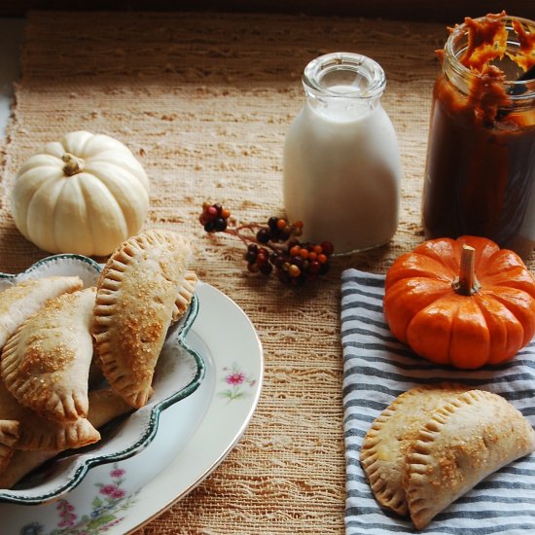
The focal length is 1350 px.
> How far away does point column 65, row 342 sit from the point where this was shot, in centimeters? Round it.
70cm
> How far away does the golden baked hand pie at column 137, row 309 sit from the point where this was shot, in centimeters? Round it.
72cm
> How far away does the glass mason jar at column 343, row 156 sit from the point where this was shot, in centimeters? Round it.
85cm
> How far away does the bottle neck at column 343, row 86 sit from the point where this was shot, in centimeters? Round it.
85cm
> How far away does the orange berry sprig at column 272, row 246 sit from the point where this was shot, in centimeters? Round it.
89cm
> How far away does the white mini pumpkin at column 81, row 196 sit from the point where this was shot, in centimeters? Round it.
87cm
